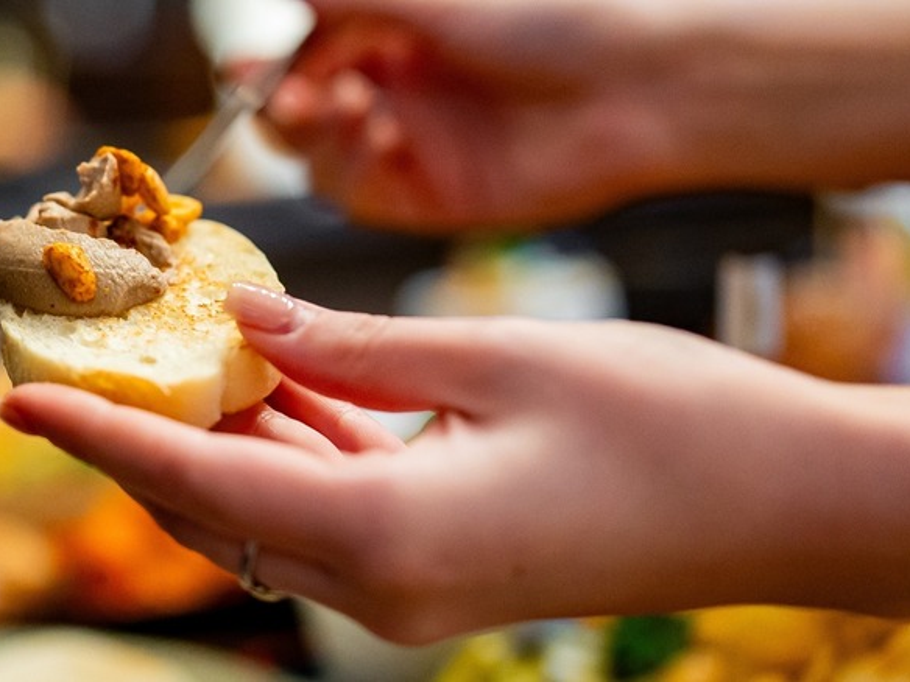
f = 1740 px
| the slice of bread distance from lens (centimetres) | 32.8 |
